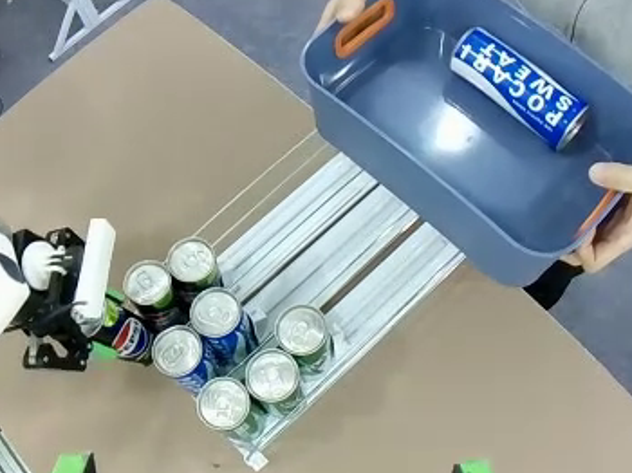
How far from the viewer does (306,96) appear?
1.95 m

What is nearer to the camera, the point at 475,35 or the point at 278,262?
the point at 475,35

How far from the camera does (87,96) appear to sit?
0.93m

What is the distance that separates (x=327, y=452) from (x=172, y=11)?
0.71 m

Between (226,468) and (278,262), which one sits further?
(278,262)

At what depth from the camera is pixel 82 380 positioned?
0.76m

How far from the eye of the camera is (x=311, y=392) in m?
0.73

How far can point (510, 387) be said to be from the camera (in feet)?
2.38

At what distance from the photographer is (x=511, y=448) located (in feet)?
2.29

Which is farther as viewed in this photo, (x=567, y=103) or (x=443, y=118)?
(x=443, y=118)

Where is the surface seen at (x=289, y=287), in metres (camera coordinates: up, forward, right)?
(-0.062, 0.782, -0.031)

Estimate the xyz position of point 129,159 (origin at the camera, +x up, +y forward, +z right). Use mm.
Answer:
(110, 877, -258)

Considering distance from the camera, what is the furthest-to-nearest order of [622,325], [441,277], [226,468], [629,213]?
[622,325], [441,277], [226,468], [629,213]

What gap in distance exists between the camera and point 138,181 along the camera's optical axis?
2.829 feet

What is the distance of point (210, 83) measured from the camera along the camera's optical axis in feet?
3.01

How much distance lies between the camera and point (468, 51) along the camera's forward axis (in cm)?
62.1

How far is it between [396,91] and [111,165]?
0.42 metres

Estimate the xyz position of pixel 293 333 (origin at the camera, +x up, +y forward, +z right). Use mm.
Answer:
(-93, 620, -21)

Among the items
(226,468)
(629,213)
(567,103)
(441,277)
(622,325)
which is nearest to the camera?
(629,213)

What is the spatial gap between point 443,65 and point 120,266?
0.47m

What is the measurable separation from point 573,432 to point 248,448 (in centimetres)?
38.1

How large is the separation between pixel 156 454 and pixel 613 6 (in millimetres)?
698

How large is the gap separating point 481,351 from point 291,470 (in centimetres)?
26.1
